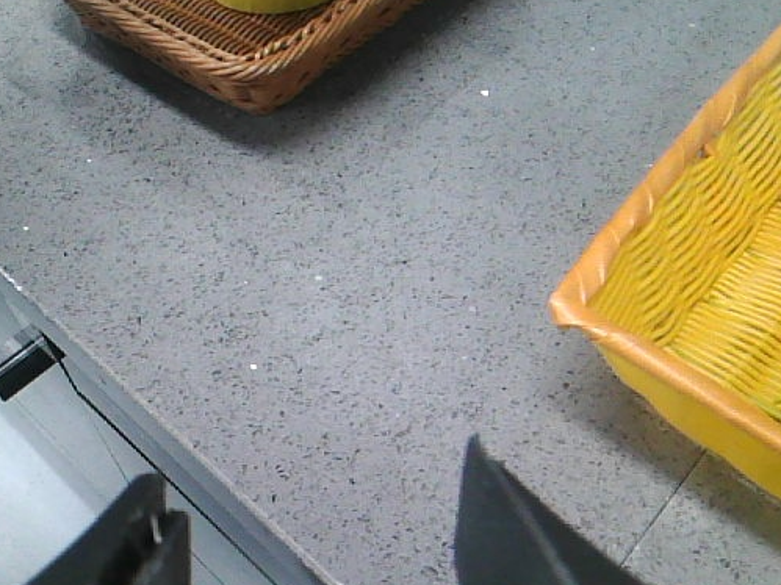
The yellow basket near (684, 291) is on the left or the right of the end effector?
right
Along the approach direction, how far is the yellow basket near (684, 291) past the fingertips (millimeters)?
238 mm
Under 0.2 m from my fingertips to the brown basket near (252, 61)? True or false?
false
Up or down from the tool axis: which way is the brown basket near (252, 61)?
up
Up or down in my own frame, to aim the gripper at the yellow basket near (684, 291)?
down
